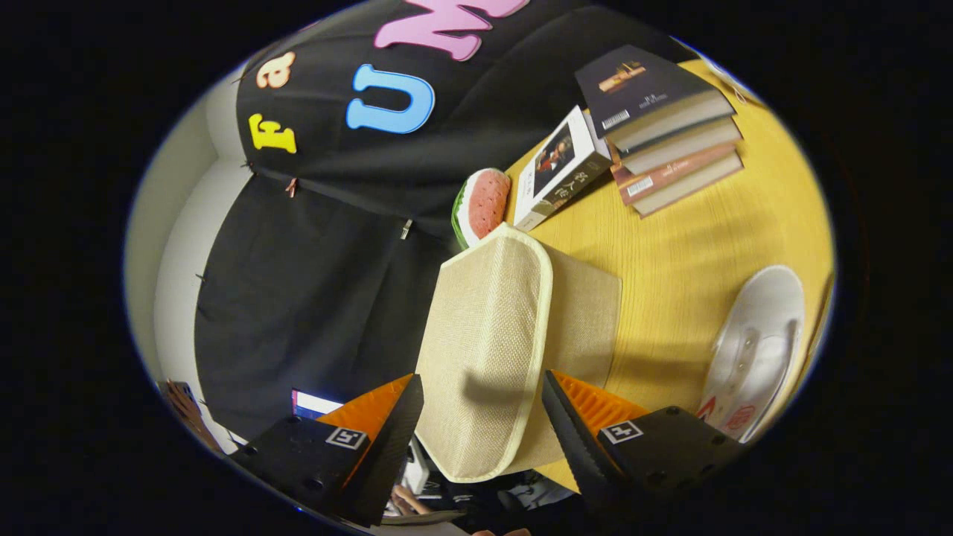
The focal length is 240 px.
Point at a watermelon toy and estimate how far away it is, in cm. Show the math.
Position in the image: (482, 205)
Endpoints: (454, 204), (505, 213)
Span in the image = √((505 − 454)² + (213 − 204)²) = 52 px
True span ≈ 13.5 cm
Depth = focal length × true span ÷ span in the image = 240 × 13.5 ÷ 52 = 62.3 cm
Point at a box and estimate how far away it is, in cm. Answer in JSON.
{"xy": [514, 327], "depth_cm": 17.7}
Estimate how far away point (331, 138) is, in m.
0.669
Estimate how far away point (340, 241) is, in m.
1.058
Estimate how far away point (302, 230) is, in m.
1.005
